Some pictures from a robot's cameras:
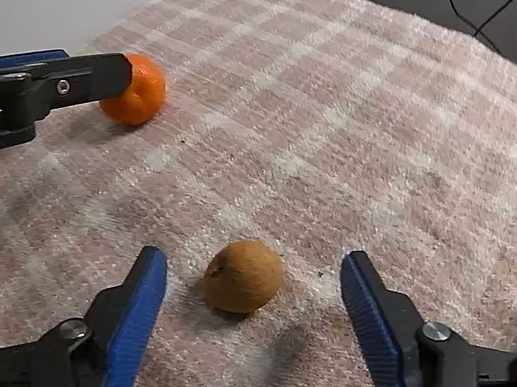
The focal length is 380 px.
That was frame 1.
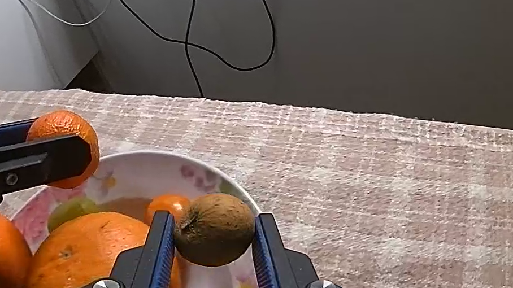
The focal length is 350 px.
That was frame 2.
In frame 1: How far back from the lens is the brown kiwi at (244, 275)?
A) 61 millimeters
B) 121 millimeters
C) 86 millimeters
B)
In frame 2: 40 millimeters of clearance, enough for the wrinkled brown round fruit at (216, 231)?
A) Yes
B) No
A)
